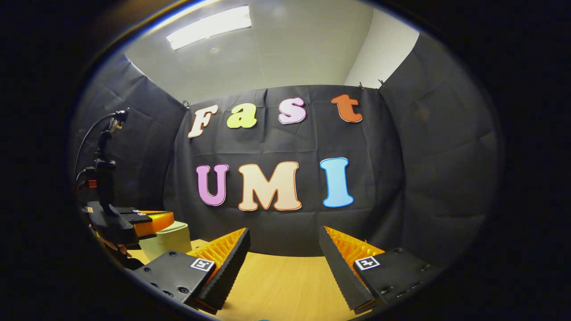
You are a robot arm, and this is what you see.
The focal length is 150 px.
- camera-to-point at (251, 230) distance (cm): 74.2
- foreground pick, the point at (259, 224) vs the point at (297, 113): point at (259, 224)
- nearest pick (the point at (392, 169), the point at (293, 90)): point at (392, 169)
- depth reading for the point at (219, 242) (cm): 10.7
